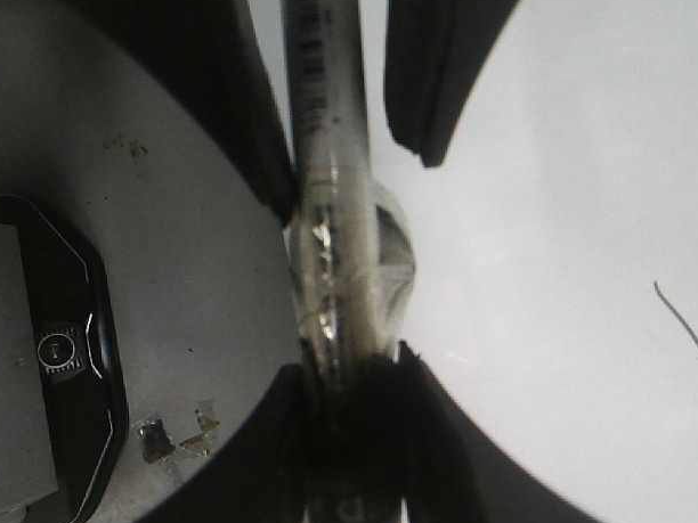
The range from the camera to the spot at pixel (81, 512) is 842 millimeters.
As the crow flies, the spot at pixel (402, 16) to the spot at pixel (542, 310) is 259 millimeters.
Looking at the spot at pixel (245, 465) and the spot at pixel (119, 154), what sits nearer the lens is the spot at pixel (245, 465).
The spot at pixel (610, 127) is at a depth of 286 millimeters.
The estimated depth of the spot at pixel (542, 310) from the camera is 310 millimeters.
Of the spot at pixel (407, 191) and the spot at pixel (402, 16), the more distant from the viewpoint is the spot at pixel (407, 191).
